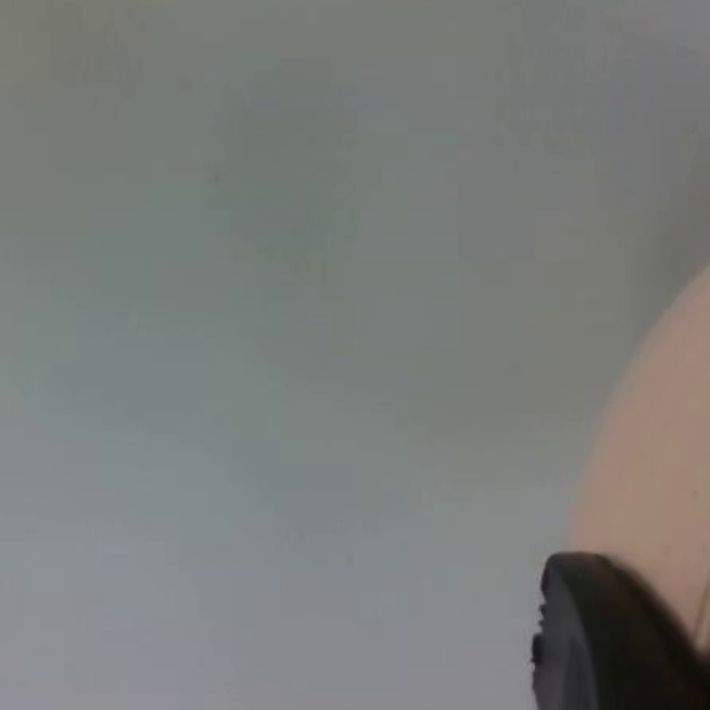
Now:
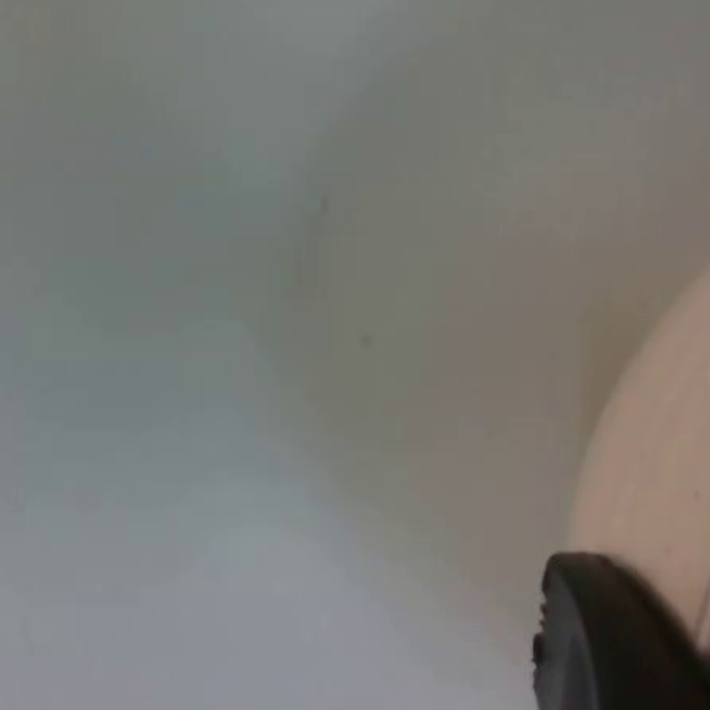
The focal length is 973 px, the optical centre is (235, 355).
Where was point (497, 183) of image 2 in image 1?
[306, 63]
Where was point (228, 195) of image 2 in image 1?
[116, 74]
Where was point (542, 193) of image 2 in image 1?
[339, 69]
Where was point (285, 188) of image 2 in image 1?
[156, 69]
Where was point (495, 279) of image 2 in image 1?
[309, 131]
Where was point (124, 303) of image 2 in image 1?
[47, 150]
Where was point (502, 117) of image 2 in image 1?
[306, 16]
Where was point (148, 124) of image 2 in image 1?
[59, 26]
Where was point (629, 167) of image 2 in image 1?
[401, 50]
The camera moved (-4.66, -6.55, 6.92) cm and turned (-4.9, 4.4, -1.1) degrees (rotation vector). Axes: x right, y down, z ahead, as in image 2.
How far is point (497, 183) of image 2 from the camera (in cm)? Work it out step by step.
Match in image 1: (306, 63)
Lens distortion: small
Corrected for the turn = (306, 63) rotated by (4.9, -4.4, 1.1) degrees = (239, -29)
Shift in x = 239 - 497 = -258 px
Pixels from centre = 239 - 235 = 4 px
Depth = (focal length × move right - pixels from centre × move ahead) / shift = (973 × (-4.66) - 4 × 6.92) / (-258) = (-4534.18 - 27.68) / (-258) = -4561.86 / (-258) = 17.7 cm
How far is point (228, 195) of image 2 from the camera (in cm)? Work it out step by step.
Match in image 1: (116, 74)
Lens distortion: small
Corrected for the turn = (116, 74) rotated by (4.9, -4.4, 1.1) degrees = (41, -26)
Shift in y = -26 - 195 = -221 px
Pixels from centre = -26 - 355 = -381 px
Depth = (focal length × move down - pixels from centre × move ahead) / shift = (973 × (-6.55) - (-381) × 6.92) / (-221) = (-6373.15 - (-2636.52)) / (-221) = -3736.63 / (-221) = 16.9 cm
